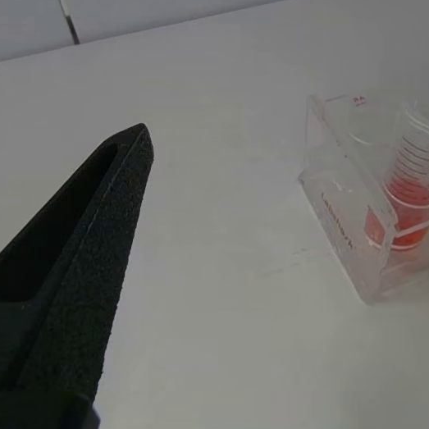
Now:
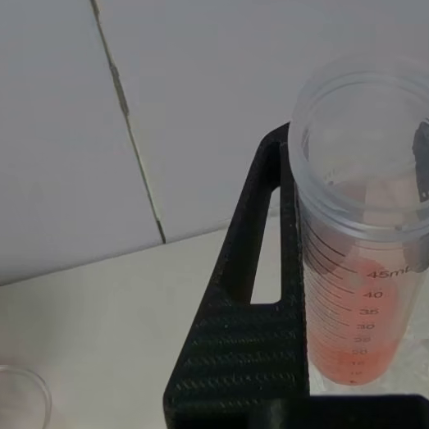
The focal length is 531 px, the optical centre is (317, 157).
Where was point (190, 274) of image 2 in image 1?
[117, 81]
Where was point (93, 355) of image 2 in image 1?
out of view
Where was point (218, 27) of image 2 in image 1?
out of view
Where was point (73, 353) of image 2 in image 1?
out of view
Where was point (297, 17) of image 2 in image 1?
out of view
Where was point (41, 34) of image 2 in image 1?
out of view
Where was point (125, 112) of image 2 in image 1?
out of view
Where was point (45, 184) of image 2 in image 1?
out of view
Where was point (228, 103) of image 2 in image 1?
out of view
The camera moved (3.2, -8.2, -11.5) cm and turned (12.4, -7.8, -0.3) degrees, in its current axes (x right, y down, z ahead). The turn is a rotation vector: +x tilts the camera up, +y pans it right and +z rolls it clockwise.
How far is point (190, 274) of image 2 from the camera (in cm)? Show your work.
Match in image 1: (117, 81)
Lens distortion: small
Corrected for the turn = (117, 81) rotated by (-12.4, 7.8, 0.3) degrees = (197, 197)
Shift in y = 197 - 274 = -77 px
Pixels from centre = 197 - 157 = 40 px
Depth = (focal length · move down - pixels from centre · move ahead) / shift = (531 · (-8.2) - 40 · (-11.5)) / (-77) = (-4354.2 - (-460)) / (-77) = -3894.2 / (-77) = 50.6 cm
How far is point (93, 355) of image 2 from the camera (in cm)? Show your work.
Match in image 1: out of view, so can't triangulate
Estimated depth ≈ 43.7 cm
